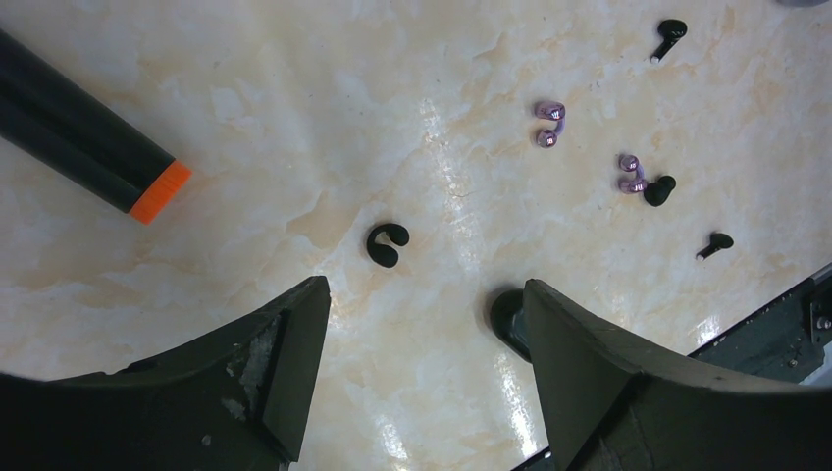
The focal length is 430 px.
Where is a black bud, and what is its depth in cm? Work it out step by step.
Pixel: (659, 189)
Edges: (647, 202), (671, 177)
Size in pixels = sqrt((671 - 647)^2 + (202 - 177)^2) = 35 px
Real size ≈ 2.7 cm
Distance = focal length * real size / size in pixels = 430 * 2.7 / 35 = 33.2 cm
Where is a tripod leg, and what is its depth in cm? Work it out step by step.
Pixel: (88, 137)
Edges: (48, 165), (97, 100)
Size in pixels = sqrt((97 - 48)^2 + (165 - 100)^2) = 81 px
Real size ≈ 3.3 cm
Distance = focal length * real size / size in pixels = 430 * 3.3 / 81 = 17.5 cm
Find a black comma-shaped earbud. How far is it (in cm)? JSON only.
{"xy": [382, 256], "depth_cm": 25.3}
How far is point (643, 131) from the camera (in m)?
0.320
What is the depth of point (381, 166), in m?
0.251
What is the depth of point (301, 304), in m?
0.118
